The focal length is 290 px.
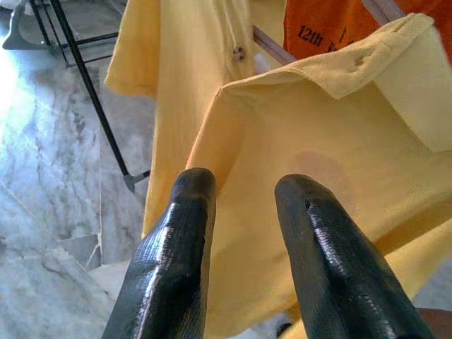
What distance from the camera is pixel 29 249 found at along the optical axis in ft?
2.522

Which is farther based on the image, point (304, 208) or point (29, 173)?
point (29, 173)

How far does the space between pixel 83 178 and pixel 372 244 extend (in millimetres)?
983

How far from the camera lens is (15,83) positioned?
1117 mm

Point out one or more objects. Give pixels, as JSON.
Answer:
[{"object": "yellow shirt", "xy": [297, 142]}]

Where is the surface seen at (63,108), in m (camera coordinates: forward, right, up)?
(1.070, -0.623, 0.228)

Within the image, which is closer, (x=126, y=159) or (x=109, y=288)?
(x=109, y=288)

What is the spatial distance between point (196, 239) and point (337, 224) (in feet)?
0.103

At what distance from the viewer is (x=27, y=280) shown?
2.373ft

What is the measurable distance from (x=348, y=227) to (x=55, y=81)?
1353 mm

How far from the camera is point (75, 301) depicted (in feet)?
2.324

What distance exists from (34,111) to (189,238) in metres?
1.229

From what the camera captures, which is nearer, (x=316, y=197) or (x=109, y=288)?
(x=316, y=197)

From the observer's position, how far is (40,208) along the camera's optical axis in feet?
2.752

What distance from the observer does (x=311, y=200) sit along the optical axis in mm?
74

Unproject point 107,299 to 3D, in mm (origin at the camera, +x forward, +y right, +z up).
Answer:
(719, -308, -328)

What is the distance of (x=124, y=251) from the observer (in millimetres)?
797

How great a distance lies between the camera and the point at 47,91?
1.110m
